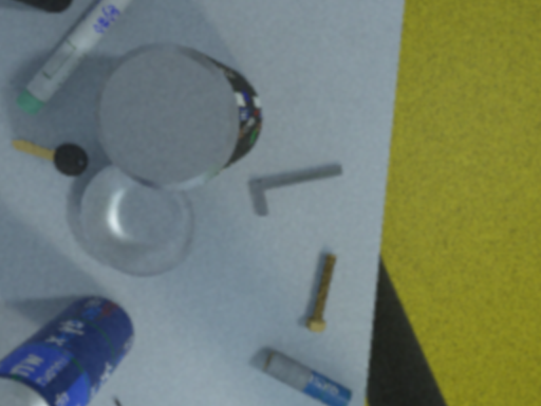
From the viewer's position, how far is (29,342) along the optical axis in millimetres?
324

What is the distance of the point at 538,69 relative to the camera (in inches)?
48.61

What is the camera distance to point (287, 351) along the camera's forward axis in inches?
15.85

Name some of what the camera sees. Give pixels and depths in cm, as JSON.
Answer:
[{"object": "can", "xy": [175, 116], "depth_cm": 26.0}, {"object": "hex key", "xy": [289, 181], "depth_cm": 37.7}, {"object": "bolt", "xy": [317, 319], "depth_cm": 38.7}, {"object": "bowl", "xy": [137, 224], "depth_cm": 39.2}, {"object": "marker", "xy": [80, 42], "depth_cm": 36.7}, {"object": "battery", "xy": [308, 382], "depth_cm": 38.6}]

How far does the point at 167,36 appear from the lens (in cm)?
37.5

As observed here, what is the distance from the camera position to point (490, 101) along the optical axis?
1254 mm

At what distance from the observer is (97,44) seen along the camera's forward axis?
0.380 meters

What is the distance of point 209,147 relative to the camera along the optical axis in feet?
0.856
